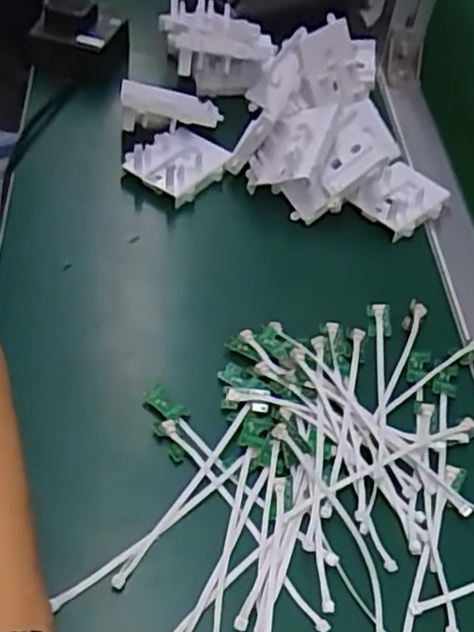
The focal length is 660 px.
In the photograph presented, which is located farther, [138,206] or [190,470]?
[138,206]

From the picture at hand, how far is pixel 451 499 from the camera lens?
0.40 meters

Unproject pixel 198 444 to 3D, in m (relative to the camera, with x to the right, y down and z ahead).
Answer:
(-0.024, 0.082, 0.408)

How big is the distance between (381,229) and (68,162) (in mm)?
265

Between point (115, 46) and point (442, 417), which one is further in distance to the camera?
point (115, 46)

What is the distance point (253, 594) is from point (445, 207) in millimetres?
392

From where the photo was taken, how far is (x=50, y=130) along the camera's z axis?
60.7 cm

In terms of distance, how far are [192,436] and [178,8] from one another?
44.1 cm

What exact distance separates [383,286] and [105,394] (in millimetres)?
226

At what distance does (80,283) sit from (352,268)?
8.31 inches

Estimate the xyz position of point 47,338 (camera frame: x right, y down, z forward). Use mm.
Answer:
(-145, 20, 510)

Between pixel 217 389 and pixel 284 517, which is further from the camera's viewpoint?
pixel 217 389

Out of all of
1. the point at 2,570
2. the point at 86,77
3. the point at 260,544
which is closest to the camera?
the point at 2,570

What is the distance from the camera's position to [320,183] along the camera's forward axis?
572 millimetres

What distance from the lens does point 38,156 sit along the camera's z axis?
0.59m

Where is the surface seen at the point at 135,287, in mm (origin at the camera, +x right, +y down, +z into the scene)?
(-75, -17, 503)

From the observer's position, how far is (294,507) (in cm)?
38.0

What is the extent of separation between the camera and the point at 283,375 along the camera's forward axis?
446mm

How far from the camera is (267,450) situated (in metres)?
0.41

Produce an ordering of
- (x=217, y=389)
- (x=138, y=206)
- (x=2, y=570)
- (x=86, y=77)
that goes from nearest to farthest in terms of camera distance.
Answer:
1. (x=2, y=570)
2. (x=217, y=389)
3. (x=138, y=206)
4. (x=86, y=77)

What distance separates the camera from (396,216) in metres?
0.57

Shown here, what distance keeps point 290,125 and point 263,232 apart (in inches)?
3.55

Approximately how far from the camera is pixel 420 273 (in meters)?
0.54
